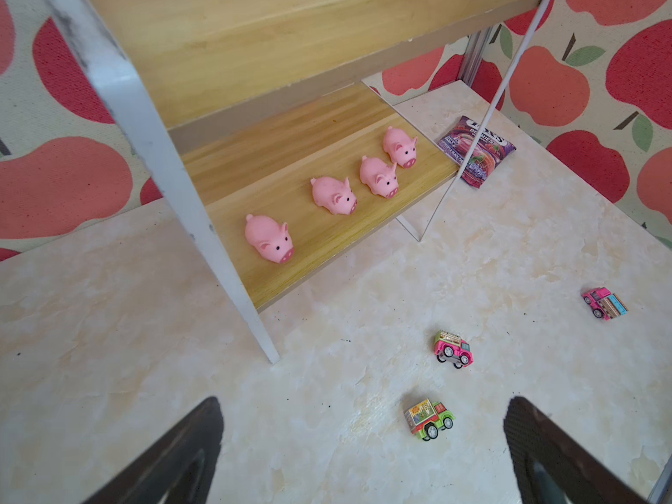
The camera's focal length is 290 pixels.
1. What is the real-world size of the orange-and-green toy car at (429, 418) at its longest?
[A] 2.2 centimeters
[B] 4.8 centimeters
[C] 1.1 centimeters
[B] 4.8 centimeters
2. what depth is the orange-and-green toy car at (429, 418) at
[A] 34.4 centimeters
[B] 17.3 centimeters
[A] 34.4 centimeters
